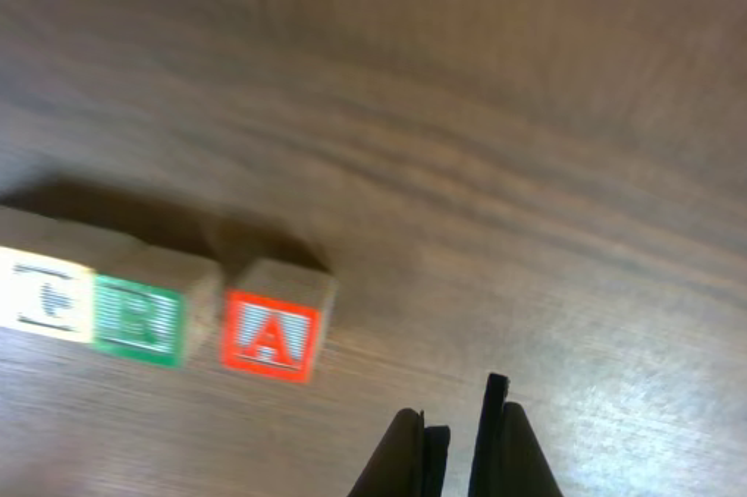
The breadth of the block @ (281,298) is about 3.2 centimeters.
